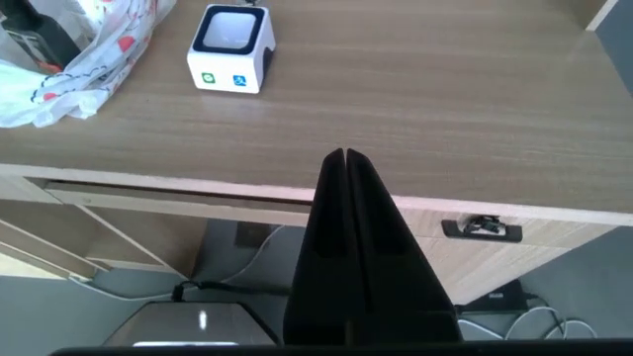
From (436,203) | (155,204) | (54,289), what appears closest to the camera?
(436,203)

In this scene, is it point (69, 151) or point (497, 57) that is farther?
point (497, 57)

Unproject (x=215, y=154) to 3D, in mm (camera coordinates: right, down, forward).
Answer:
(-127, -28, 411)

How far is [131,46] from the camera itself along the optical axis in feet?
1.595

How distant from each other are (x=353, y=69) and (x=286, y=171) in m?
0.211

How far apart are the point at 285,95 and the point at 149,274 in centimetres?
85.4

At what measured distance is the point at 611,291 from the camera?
1.004 m

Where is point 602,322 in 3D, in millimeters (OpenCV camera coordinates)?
(857, 436, 949)

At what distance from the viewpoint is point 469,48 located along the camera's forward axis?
1.707 ft

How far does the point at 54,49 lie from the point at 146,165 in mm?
208

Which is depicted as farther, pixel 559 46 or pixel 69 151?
pixel 559 46

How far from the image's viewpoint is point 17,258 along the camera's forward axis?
0.823 metres

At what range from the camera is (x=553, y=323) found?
3.114ft

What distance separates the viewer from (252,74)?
44.3 centimetres

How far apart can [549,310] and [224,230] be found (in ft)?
3.439

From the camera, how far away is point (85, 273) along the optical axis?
1021 mm

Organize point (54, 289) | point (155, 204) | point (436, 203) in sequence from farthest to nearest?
point (54, 289) > point (155, 204) > point (436, 203)

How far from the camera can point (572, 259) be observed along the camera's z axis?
106.4 cm

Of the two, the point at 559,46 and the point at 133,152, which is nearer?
the point at 133,152

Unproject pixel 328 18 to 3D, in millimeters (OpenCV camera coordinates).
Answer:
(26, -283, 574)

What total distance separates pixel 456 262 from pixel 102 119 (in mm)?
631

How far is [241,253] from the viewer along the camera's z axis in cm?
103.9

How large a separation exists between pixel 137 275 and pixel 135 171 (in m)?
0.785
